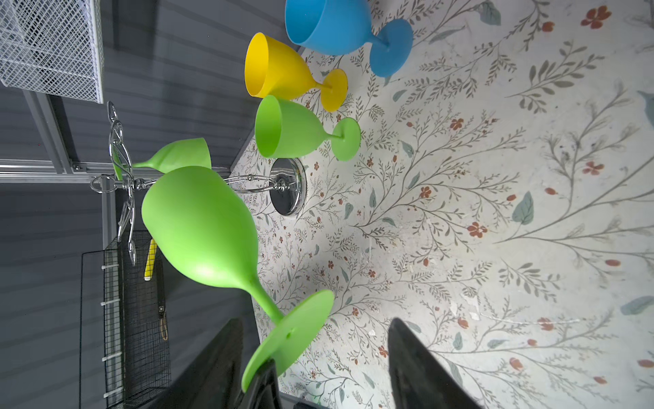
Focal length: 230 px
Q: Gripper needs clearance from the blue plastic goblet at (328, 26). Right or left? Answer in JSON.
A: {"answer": "left"}
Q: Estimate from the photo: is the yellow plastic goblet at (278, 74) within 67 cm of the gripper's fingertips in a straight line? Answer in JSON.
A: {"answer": true}
